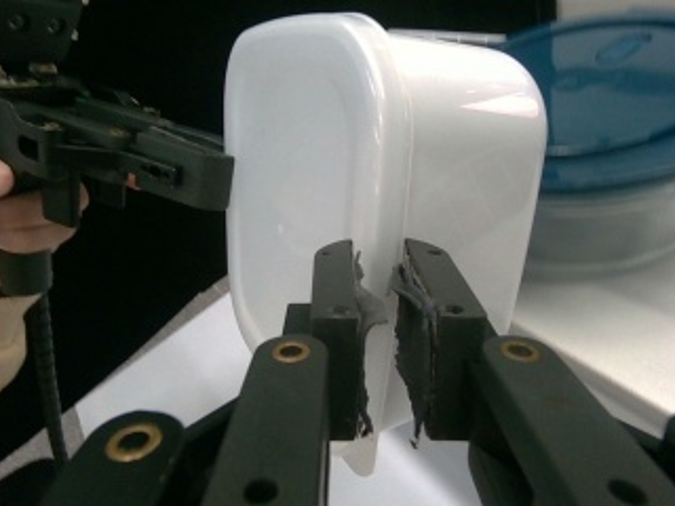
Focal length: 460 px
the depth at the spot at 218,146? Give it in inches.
approximately 8.1 in
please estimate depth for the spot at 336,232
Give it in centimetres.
approximately 14.7 cm
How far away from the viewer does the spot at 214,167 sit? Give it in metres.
approximately 0.187 m
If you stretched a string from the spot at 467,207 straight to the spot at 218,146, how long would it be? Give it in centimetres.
approximately 11.9 cm
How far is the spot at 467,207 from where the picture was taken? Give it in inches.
approximately 5.6 in
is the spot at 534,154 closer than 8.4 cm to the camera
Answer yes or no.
no
